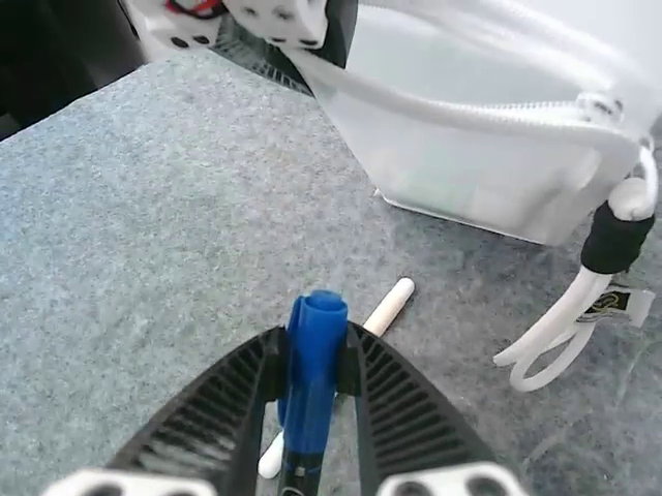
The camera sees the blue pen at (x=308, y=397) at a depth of 13cm.
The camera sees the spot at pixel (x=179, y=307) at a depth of 32cm.
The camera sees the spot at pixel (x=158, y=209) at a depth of 40cm.
